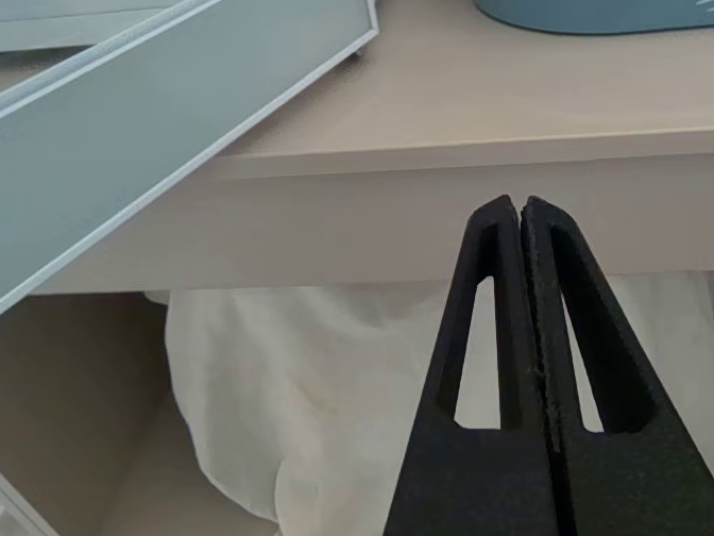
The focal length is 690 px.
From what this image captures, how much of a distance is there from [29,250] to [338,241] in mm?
181

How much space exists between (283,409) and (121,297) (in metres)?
0.299

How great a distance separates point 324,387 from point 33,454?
0.978 ft

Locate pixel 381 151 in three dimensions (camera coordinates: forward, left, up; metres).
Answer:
(0.362, -0.013, 0.061)

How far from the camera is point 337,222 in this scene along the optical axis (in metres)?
0.404

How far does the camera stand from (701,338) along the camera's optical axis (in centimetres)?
58.4

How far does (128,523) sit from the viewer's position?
0.813 meters

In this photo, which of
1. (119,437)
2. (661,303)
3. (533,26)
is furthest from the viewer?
(119,437)

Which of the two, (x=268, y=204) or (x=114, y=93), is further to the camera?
(x=268, y=204)

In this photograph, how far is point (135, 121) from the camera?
0.302 meters

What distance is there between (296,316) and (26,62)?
27.6 cm

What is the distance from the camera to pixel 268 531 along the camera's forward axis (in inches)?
30.24

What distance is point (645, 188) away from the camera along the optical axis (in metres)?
0.351

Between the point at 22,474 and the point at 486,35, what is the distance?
23.24 inches

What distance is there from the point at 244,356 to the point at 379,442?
5.99 inches

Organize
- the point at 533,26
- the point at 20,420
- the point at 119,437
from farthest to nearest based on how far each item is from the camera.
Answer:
the point at 119,437 > the point at 20,420 > the point at 533,26

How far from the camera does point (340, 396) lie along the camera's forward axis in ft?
2.161

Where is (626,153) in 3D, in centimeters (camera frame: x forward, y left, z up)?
(33.5, -13.6, 5.8)

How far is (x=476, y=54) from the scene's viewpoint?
428 millimetres

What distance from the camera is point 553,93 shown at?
375 millimetres

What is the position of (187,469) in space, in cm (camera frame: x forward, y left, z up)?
(84.7, 19.4, -23.3)

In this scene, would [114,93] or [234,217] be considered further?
[234,217]

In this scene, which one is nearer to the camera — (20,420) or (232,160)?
(232,160)
